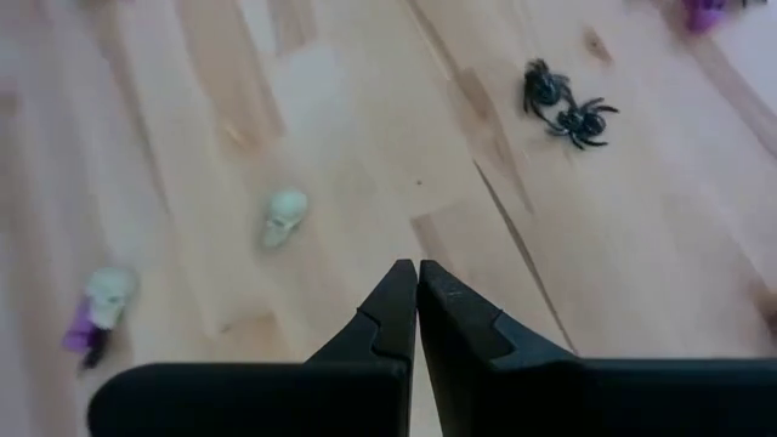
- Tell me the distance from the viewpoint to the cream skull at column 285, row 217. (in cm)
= 20.8
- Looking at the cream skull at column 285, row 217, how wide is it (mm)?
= 18
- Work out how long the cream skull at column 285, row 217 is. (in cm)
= 3.2
